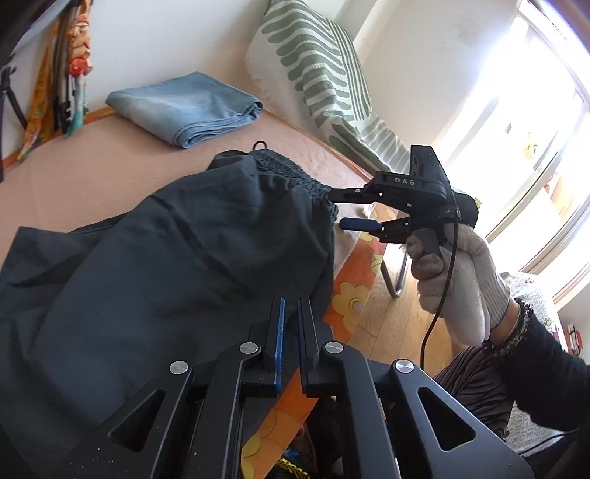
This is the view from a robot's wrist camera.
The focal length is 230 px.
In this image, the depth of the point at column 256, row 385 is roughly 6.3 cm.
The photo places the point at column 387, row 338 at a depth of 68.2 cm.
The estimated depth of the point at column 98, row 231 from the camera is 15.5 cm.
Comparing the point at column 440, row 346 with the point at column 231, row 250, the nearer to the camera is the point at column 231, row 250.
Comparing how far the point at column 391, row 193 and the point at column 480, row 185 are from the camera, the farther is the point at column 480, row 185.
